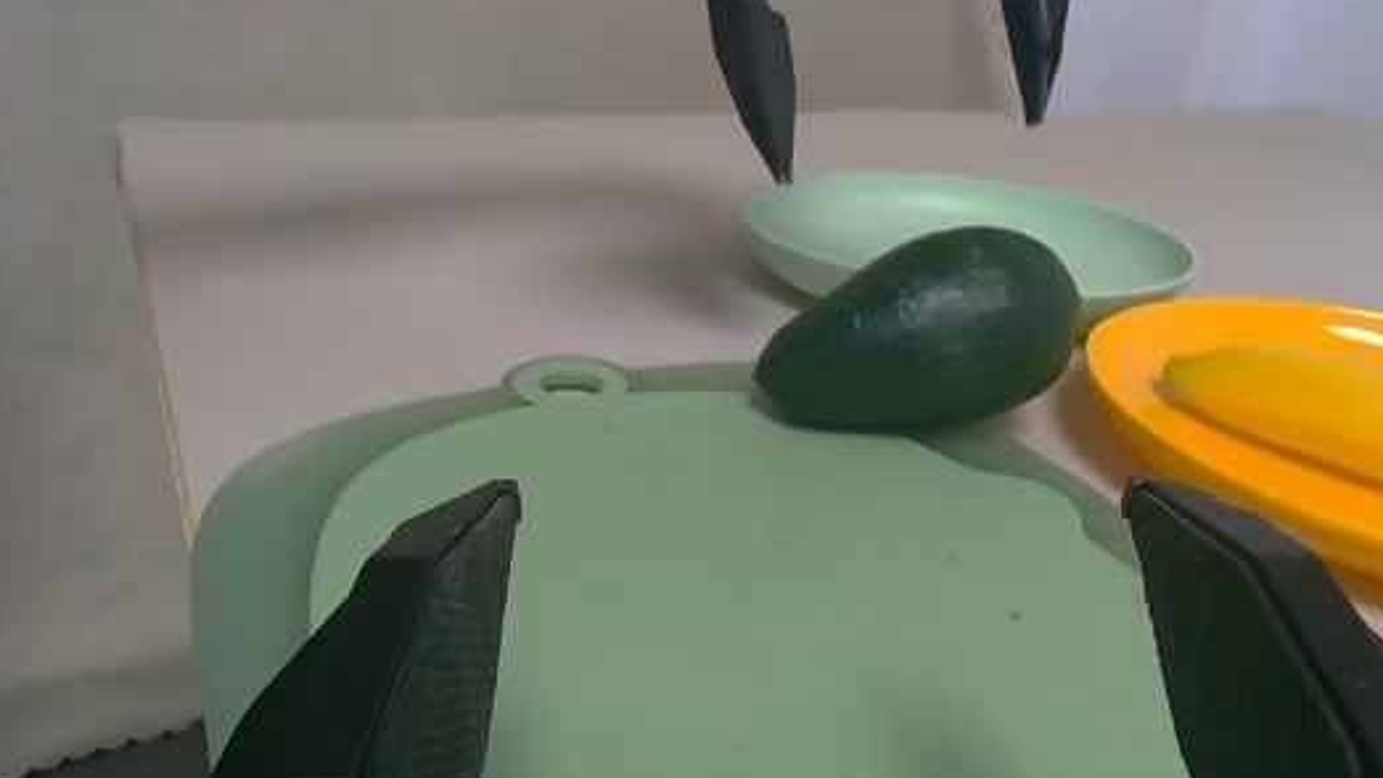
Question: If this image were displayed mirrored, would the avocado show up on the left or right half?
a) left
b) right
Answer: a)

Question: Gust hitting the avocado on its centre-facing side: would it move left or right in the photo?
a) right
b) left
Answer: a)

